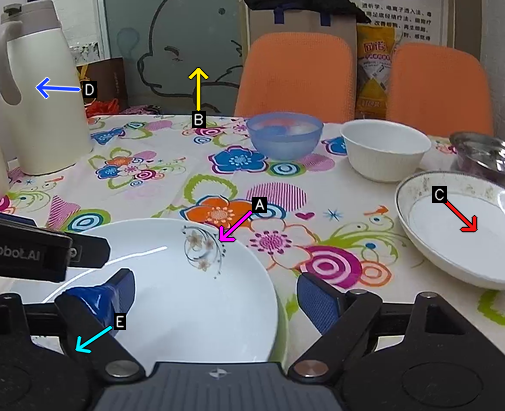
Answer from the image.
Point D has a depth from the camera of 33.1 centimeters.
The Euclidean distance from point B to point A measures 144.3 centimeters.
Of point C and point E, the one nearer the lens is point E.
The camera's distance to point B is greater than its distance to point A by 124.8 centimeters.
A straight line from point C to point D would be 52.9 centimeters long.
